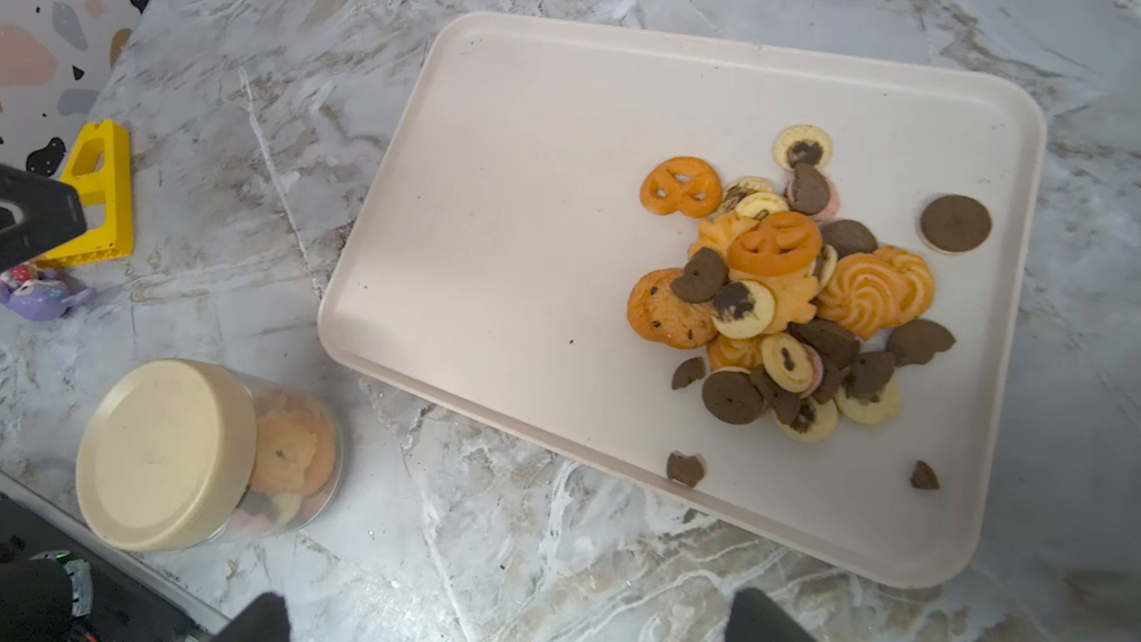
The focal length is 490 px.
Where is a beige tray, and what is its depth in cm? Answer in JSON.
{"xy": [503, 207], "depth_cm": 33.6}
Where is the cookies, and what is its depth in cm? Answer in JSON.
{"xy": [781, 282], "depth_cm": 25.3}
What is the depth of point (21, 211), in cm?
14.8
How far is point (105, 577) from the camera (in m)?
0.329
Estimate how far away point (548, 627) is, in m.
0.267
